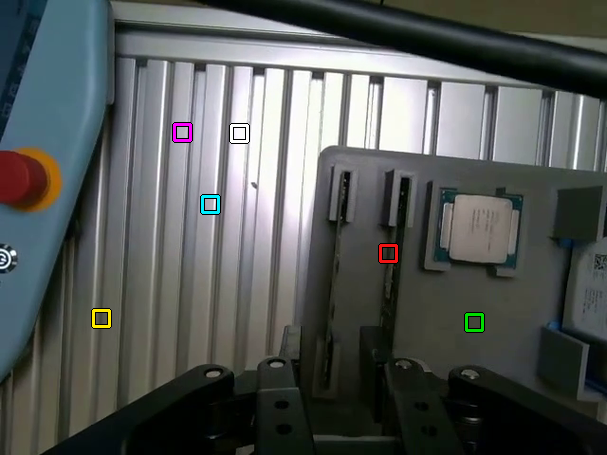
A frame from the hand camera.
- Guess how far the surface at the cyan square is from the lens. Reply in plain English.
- The camera is separated from the surface at the cyan square by 257 mm.
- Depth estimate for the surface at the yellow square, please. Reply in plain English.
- The z-distance from the camera to the surface at the yellow square is 259 mm.
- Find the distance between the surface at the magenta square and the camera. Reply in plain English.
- From where the picture was taken, the surface at the magenta square is about 255 mm away.
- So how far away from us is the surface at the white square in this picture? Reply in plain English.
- In camera coordinates, the surface at the white square has a depth of 256 mm.
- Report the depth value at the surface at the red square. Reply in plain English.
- The estimated depth of the surface at the red square from the camera is 247 mm.
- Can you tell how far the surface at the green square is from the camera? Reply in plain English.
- Measured from the camera, the surface at the green square is 251 mm away.
